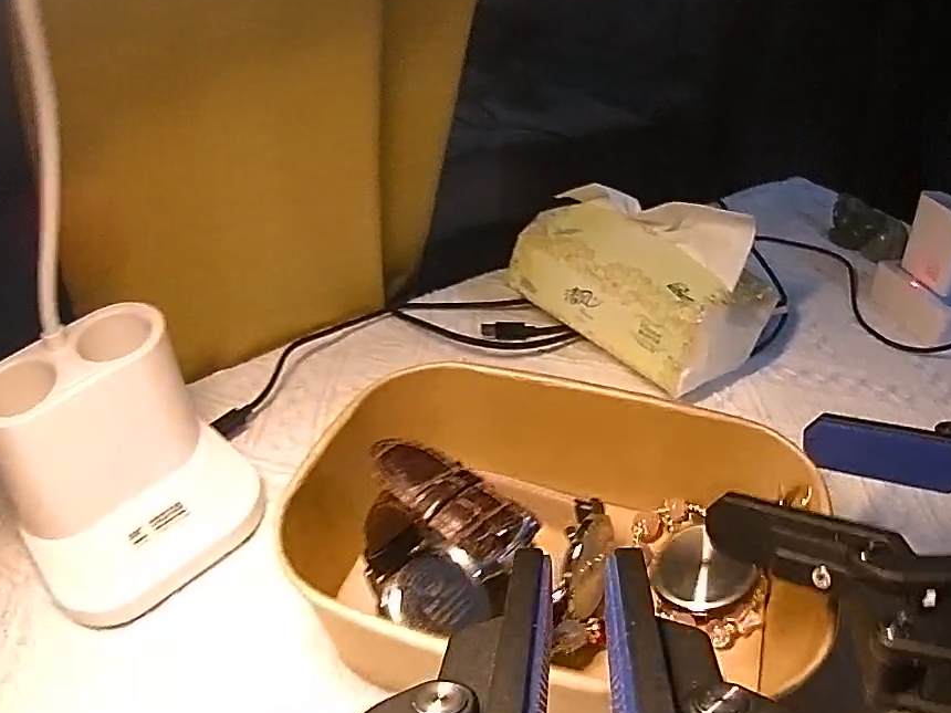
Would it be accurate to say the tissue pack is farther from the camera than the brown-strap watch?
Yes
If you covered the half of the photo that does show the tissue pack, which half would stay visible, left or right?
Left
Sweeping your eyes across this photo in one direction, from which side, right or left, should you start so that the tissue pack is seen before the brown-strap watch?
Right
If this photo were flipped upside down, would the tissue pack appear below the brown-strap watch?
Yes
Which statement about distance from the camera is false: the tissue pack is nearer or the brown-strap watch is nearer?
The tissue pack is nearer
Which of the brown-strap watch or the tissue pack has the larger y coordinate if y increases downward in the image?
The brown-strap watch
